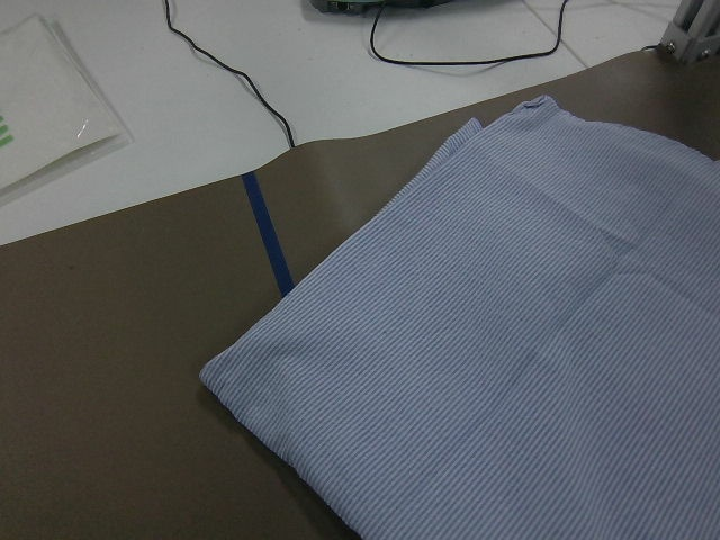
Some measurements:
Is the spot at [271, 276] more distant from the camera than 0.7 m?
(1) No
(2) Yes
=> 1
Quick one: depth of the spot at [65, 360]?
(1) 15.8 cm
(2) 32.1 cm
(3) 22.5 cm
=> 2
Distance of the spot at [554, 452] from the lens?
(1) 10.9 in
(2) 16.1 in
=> 1
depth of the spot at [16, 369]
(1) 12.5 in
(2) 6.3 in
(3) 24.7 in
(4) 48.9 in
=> 1
